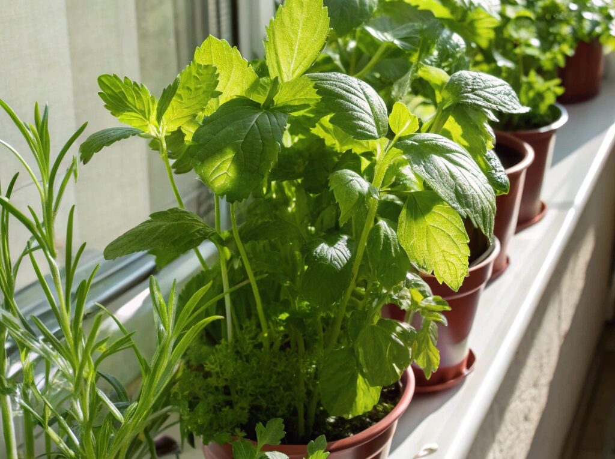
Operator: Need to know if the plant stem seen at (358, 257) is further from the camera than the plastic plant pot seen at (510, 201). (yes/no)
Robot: no
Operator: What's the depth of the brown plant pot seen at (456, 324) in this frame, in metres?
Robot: It's roughly 0.788 m from the lens.
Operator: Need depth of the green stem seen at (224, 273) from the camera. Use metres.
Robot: Roughly 0.641 m.
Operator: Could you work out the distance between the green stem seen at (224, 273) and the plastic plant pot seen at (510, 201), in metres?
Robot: approx 0.323 m
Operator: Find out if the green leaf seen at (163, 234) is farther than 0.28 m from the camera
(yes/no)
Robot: yes
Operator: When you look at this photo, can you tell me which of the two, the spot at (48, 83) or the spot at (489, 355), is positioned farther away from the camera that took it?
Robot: The spot at (489, 355) is deeper.
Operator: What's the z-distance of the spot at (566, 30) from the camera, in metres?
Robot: I'd estimate 1.126 m.
